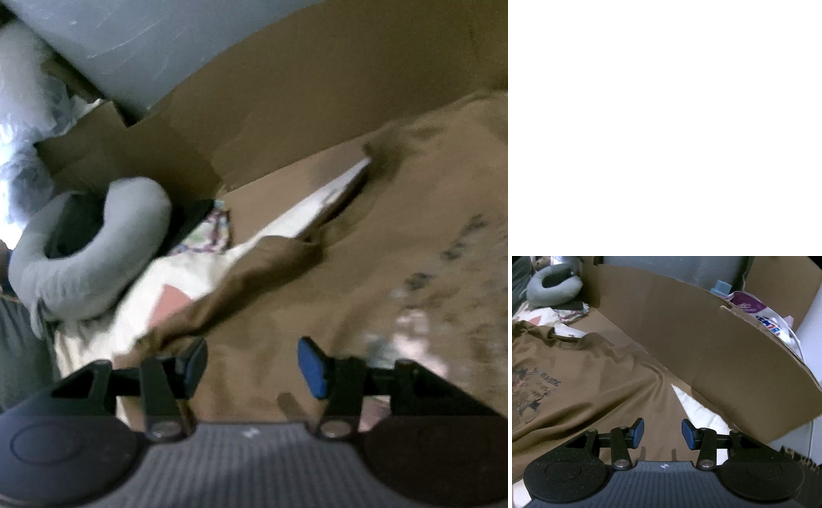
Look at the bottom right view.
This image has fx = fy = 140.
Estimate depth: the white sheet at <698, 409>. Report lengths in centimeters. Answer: I'd say 29.4 centimeters.
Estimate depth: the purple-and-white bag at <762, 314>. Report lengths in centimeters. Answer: I'd say 20.3 centimeters.
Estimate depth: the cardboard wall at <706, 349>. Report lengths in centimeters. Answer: I'd say 25.1 centimeters.
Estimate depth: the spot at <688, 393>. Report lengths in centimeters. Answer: I'd say 32.8 centimeters.
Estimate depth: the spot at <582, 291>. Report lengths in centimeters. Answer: I'd say 45.0 centimeters.
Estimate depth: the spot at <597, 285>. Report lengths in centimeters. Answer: I'd say 41.9 centimeters.
